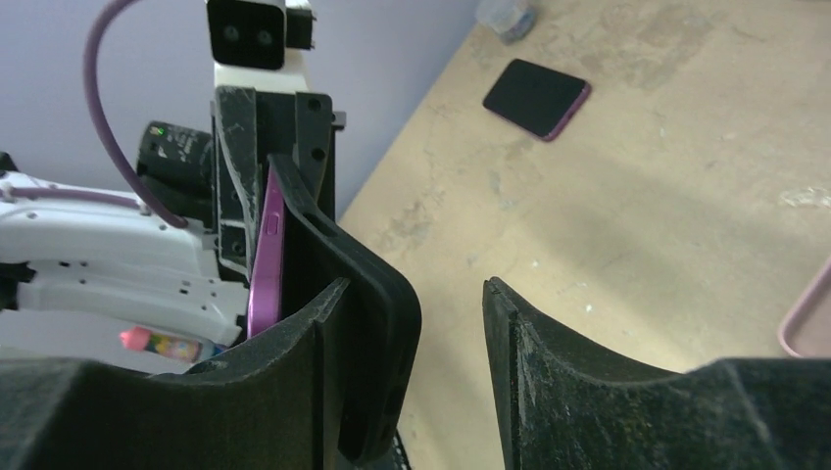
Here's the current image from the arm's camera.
How far ahead of the fingertips is the pink case at (806, 323), measured along the gripper's pointing direction in cm? Number only. -> 2.7
How far off is the purple-edged phone at (267, 273) from the hand's fingertips in cm? Number only. -> 5.1
Should the hand be moved left or right to match up with the pink case at (806, 323)? -> right
